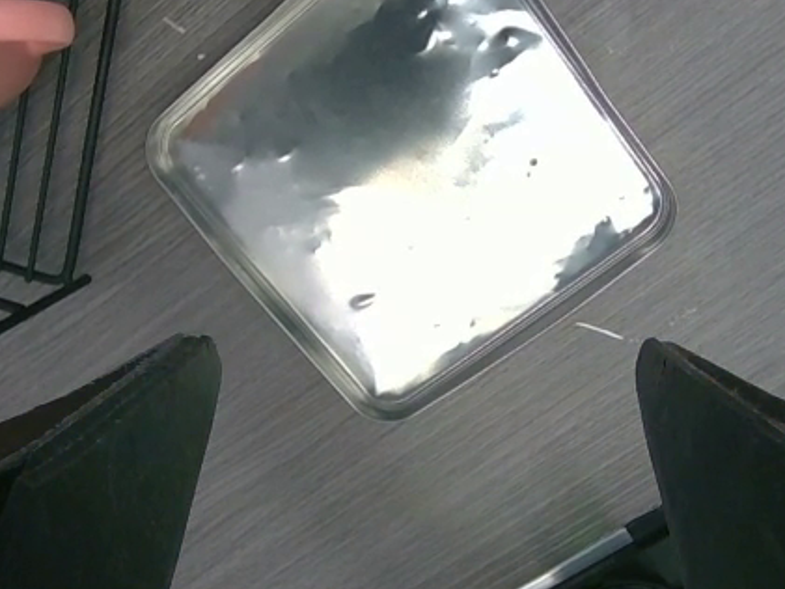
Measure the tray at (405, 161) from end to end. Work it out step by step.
Real size ≈ 19.0 cm
Edges: (284, 5), (537, 330)
Size in pixels = √((537 - 284)² + (330 - 5)²) = 412 px
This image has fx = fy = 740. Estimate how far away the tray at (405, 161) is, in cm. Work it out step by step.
Distance = focal length · real size / size in pixels = 740 · 19.0 / 412 = 34.1 cm
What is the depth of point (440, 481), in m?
0.383
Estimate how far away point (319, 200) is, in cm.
34.4
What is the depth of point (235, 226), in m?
0.350
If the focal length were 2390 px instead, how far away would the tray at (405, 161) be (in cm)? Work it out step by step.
Distance = focal length · real size / size in pixels = 2390 · 19.0 / 412 = 110.2 cm
